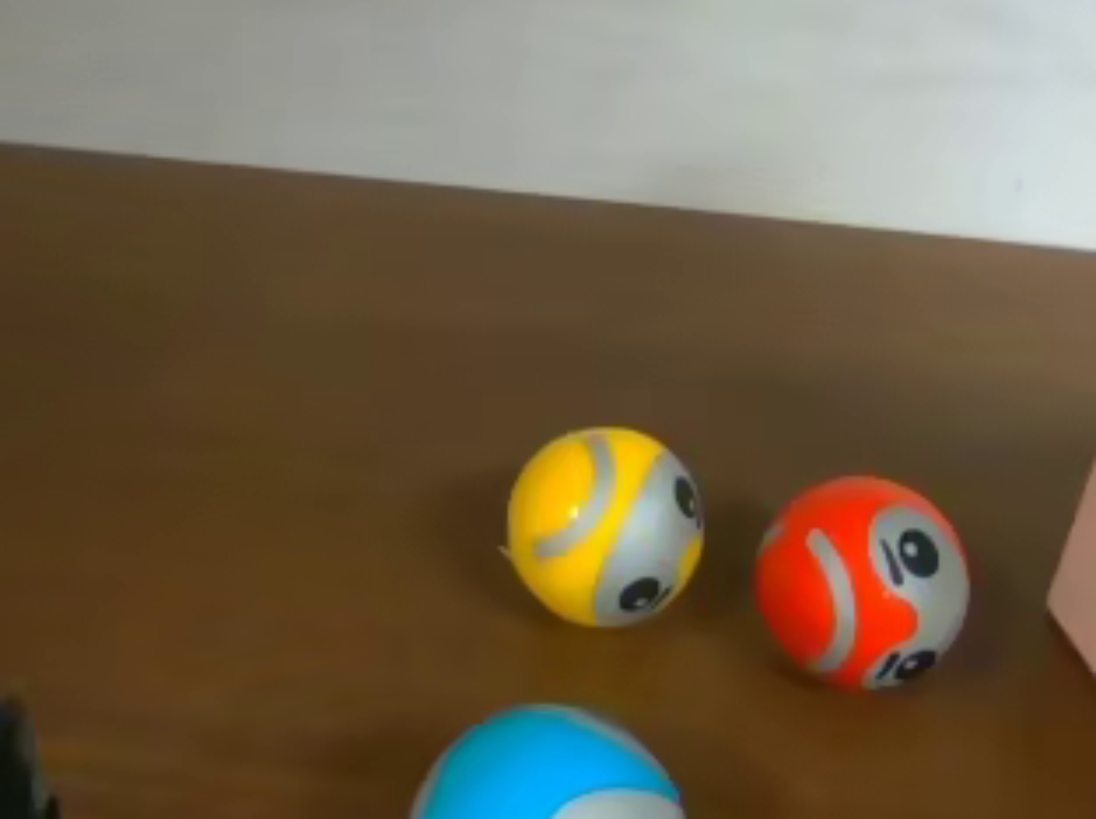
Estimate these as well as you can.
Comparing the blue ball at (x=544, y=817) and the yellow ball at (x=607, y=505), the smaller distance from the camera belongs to the blue ball.
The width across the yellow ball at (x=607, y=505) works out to 2 in.
